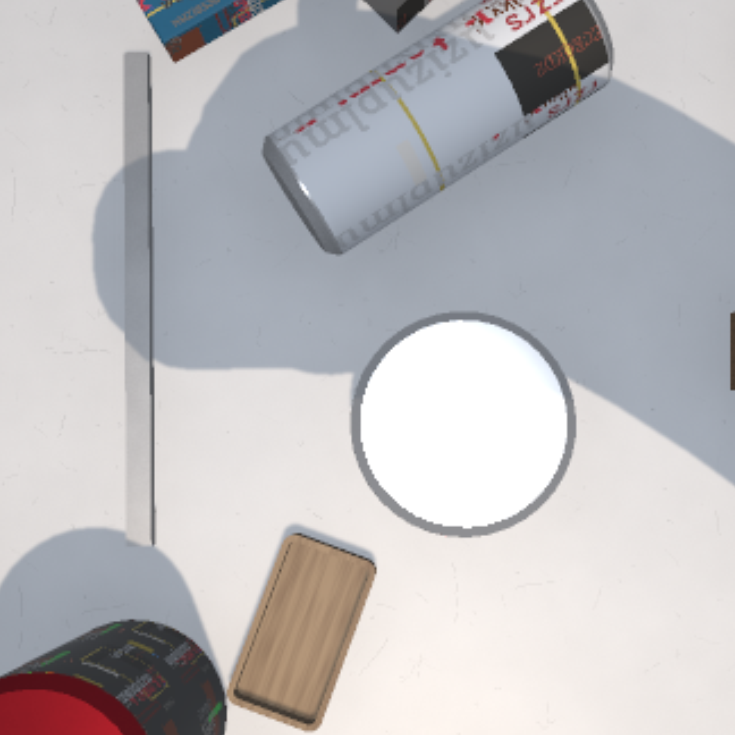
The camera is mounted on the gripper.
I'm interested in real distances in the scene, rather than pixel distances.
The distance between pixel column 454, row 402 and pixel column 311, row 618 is 4 inches.
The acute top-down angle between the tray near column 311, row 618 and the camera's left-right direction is 70°.
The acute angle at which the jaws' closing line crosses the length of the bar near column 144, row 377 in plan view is 89°.
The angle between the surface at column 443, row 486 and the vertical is 90°.
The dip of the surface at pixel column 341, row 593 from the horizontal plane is 0°.
